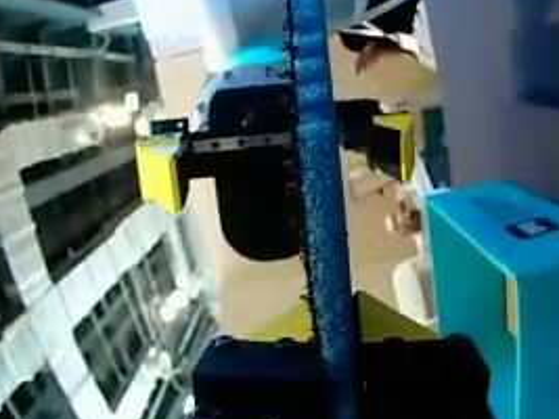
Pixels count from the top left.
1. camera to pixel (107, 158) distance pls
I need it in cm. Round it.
approximately 598 cm
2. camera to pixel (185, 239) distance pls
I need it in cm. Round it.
approximately 698 cm
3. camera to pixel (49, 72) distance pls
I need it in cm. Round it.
approximately 492 cm
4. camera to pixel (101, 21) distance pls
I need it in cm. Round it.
approximately 539 cm
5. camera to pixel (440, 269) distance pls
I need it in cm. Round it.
approximately 72 cm
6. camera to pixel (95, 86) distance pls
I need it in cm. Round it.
approximately 580 cm
